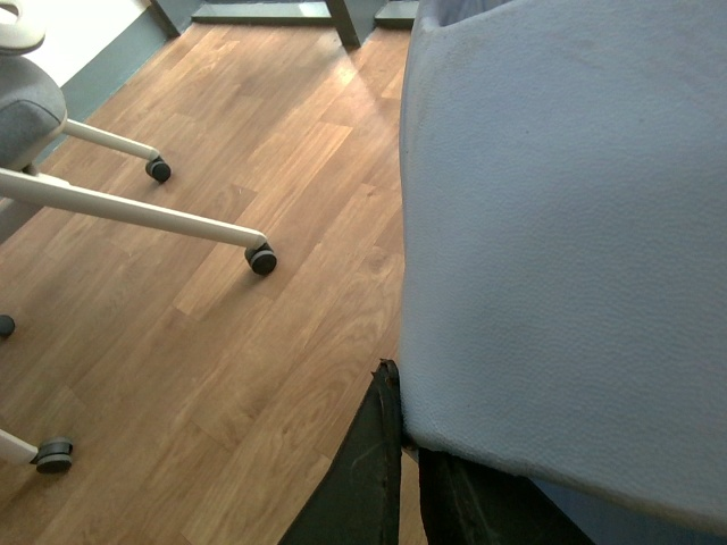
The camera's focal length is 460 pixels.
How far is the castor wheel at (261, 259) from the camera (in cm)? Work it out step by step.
Actual size ~ 5.1 cm
Edge pixels: (256, 248), (268, 273)
Size in pixels = sqrt((268 - 256)**2 + (273 - 248)**2) = 28 px
Depth = focal length * actual size / size in pixels = 460 * 5.1 / 28 = 83.8 cm
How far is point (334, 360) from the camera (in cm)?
70.9
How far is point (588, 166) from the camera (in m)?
0.062
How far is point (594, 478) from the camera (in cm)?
6.0
